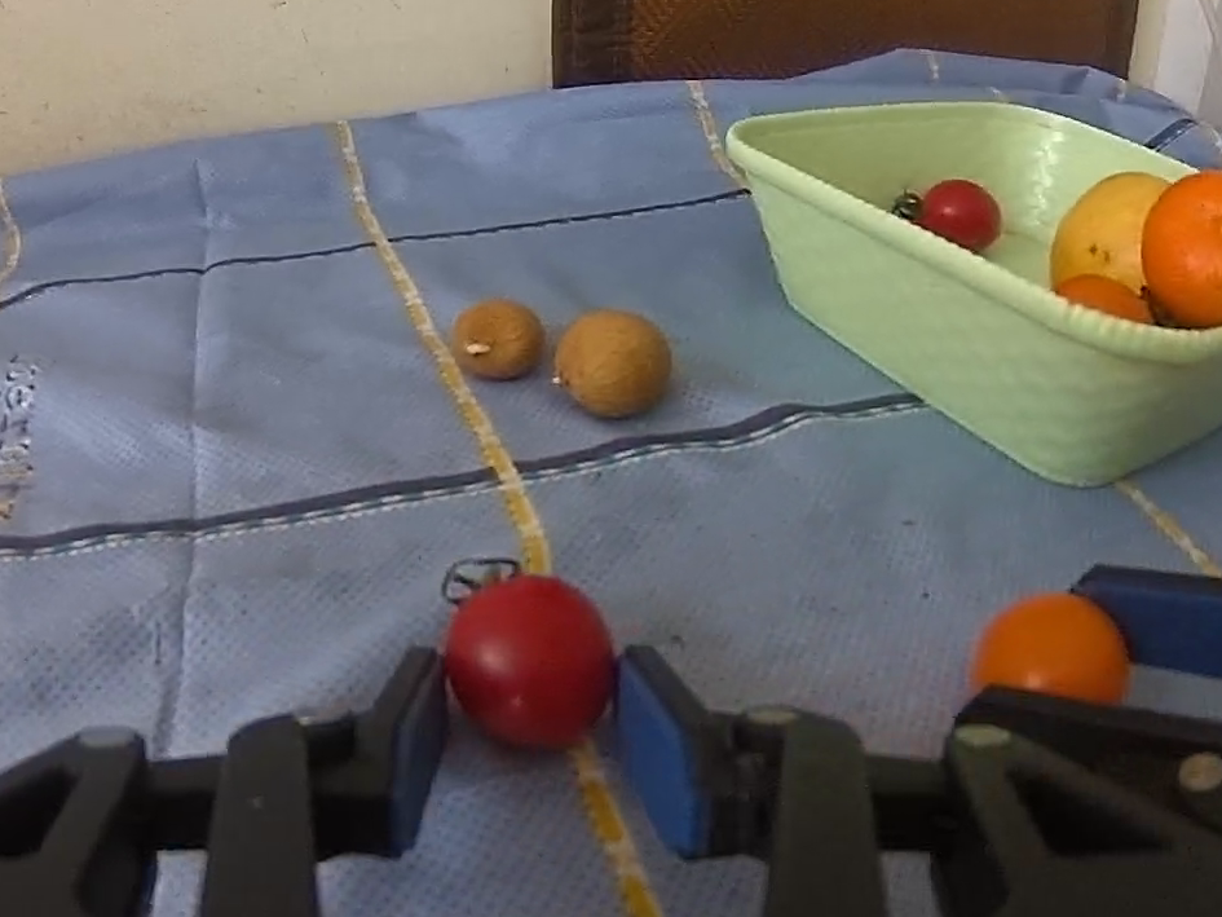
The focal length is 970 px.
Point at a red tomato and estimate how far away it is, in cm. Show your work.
Position in the image: (528, 647)
Endpoints: (530, 574), (530, 748)
Span in pixels = 748 - 574 = 174 px
Real span ~ 2.9 cm
Distance from the camera = focal length * real span / span in pixels = 970 * 2.9 / 174 = 16.2 cm
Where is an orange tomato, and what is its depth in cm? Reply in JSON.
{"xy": [1051, 642], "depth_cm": 14.6}
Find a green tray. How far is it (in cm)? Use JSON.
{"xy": [1081, 396], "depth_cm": 19.7}
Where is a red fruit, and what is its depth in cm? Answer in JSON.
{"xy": [958, 210], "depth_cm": 31.6}
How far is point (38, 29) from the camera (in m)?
0.358
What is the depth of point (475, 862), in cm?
14.3
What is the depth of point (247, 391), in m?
0.260
